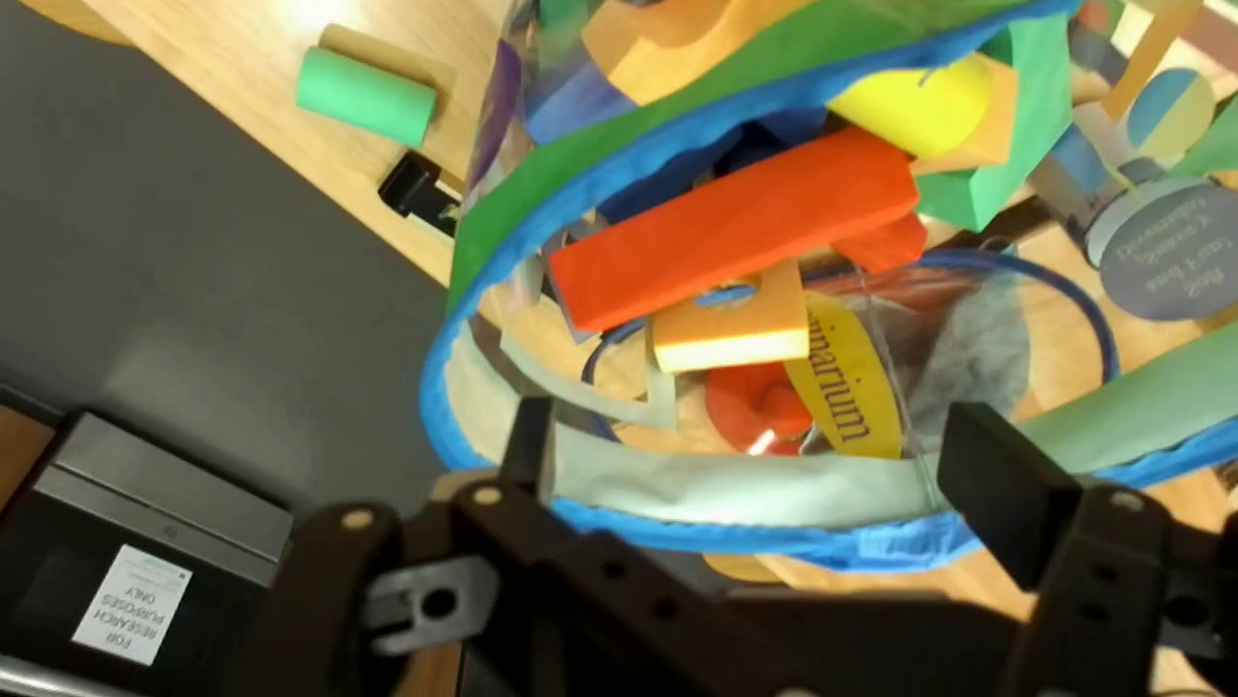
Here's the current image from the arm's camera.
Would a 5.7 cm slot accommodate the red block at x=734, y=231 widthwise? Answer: Yes
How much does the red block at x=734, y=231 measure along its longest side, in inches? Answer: 6.0 in
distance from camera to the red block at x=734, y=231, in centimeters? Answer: 29.6 cm
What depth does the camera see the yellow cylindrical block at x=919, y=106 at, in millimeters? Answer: 263 mm
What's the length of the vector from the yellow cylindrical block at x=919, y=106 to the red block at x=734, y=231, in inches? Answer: 3.2 in
